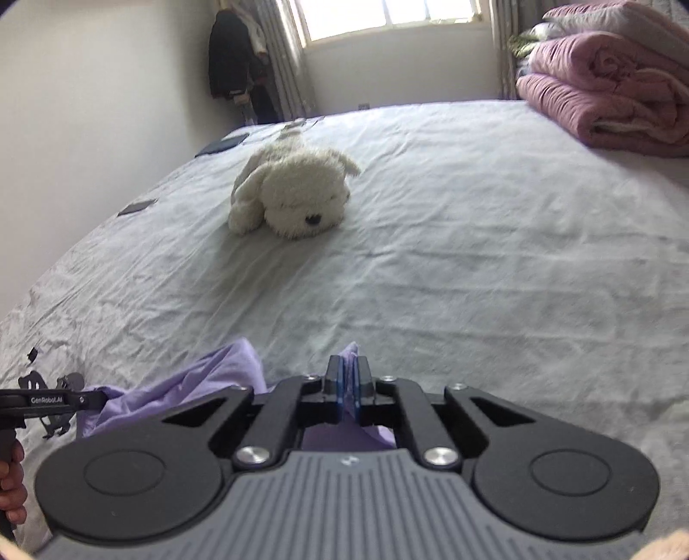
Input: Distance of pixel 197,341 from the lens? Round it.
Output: 0.31 m
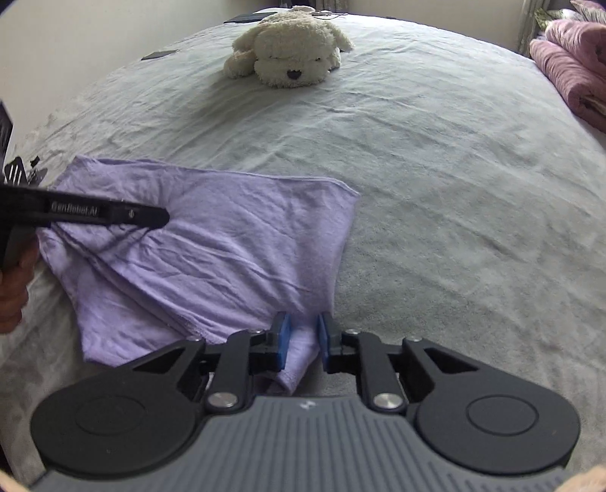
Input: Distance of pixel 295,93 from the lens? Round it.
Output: 0.36 m
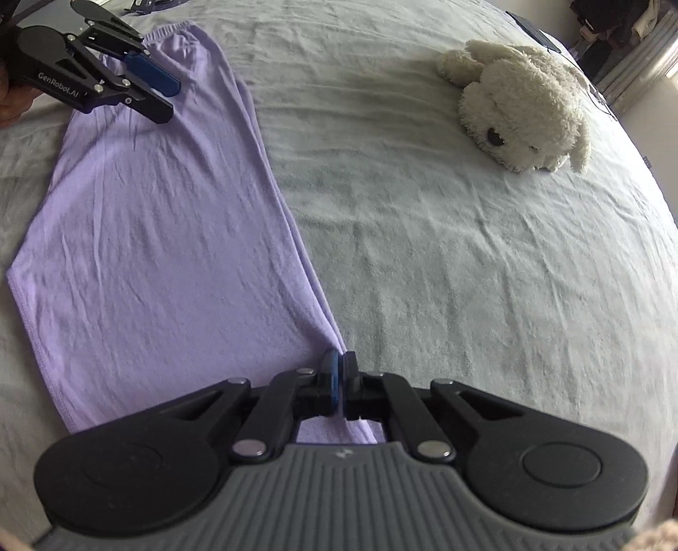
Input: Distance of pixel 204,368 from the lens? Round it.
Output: 0.15 m
